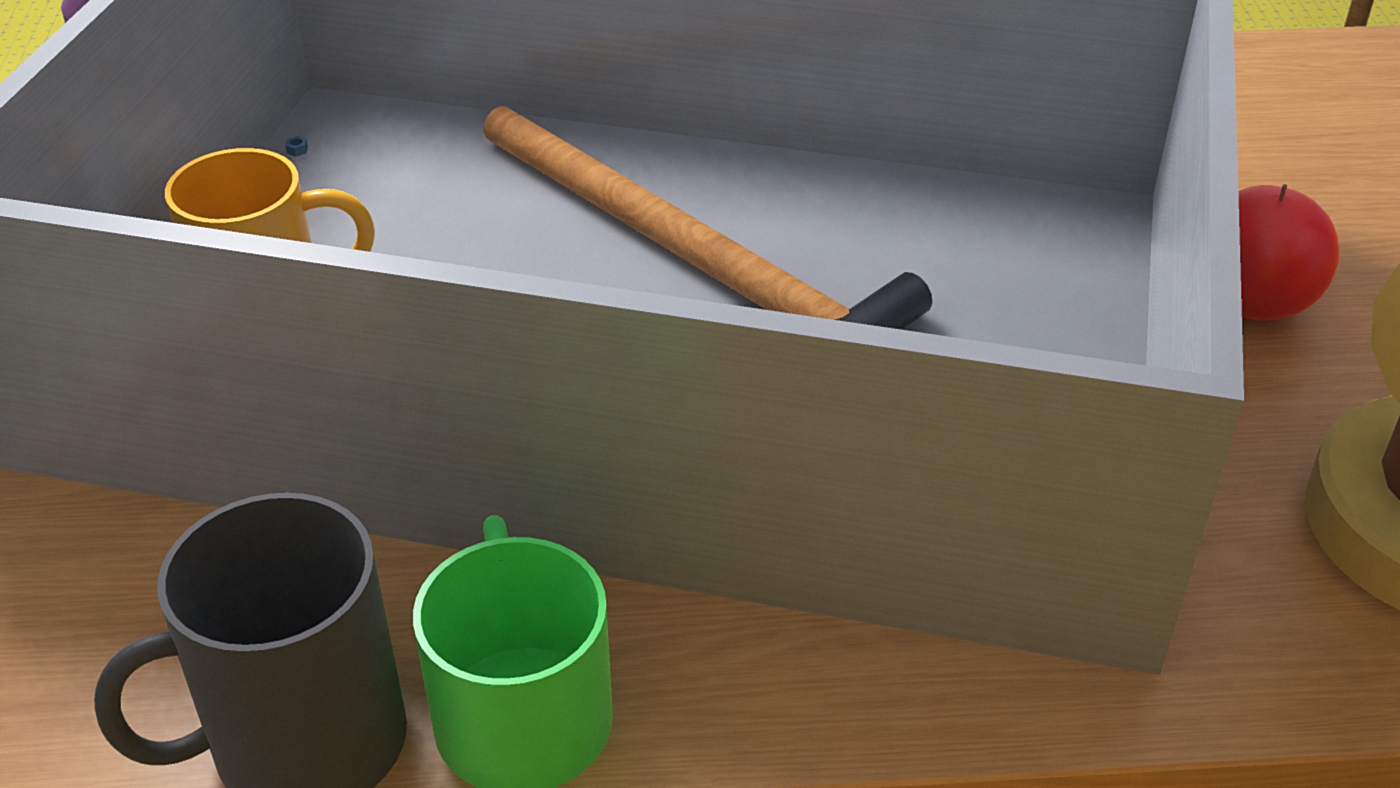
range the hammer seen at 697,235 to the spot at pixel 849,423:
29 centimeters
less depth (the hammer seen at 697,235 vs the mug seen at 282,689):
the mug
which farther the nut seen at 296,146 vs the spot at pixel 186,399:
the nut seen at 296,146
the spot at pixel 849,285 minus the spot at pixel 515,587 depth:
23 centimeters
